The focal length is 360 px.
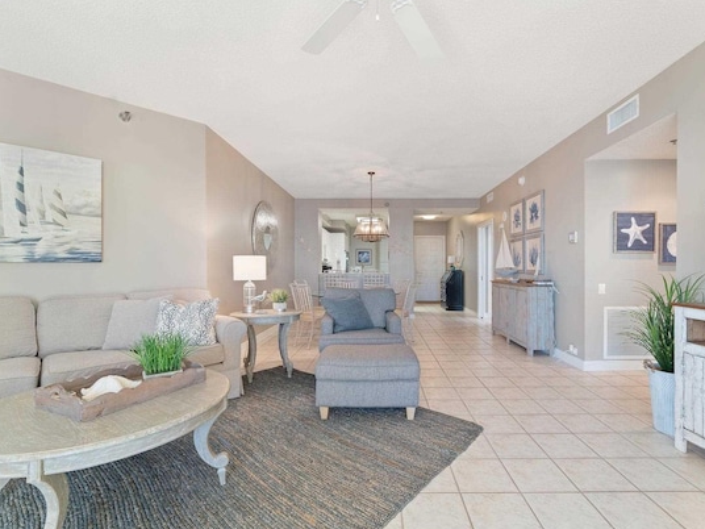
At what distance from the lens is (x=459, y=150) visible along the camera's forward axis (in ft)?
15.3

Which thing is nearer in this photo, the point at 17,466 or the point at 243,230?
the point at 17,466

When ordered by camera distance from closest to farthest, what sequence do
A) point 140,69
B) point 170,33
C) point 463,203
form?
point 170,33, point 140,69, point 463,203

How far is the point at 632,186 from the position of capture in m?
3.73

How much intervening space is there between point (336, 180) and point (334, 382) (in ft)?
14.5

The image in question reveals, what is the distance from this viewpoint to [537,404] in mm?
2936

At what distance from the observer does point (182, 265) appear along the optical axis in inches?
156

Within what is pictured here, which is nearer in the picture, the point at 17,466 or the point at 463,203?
the point at 17,466

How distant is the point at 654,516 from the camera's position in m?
1.59

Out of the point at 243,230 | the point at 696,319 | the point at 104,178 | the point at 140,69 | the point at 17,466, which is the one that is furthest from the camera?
the point at 243,230

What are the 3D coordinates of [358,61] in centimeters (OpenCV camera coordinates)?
(5, -152, 270)

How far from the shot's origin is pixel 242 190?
200 inches

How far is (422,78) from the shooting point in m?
2.91

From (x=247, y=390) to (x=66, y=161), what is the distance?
2553mm

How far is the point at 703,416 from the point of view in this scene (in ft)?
6.45

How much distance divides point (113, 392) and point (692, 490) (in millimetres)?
2987

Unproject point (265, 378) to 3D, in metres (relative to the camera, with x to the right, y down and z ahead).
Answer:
(-0.89, 1.17, 3.76)

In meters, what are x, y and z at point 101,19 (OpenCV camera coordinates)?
(-1.54, -1.52, 2.36)

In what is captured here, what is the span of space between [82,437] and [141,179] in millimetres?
2889

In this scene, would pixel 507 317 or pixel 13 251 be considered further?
pixel 507 317

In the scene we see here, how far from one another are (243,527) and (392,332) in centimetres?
246

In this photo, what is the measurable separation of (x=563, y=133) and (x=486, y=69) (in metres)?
1.89

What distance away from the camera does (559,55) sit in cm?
252
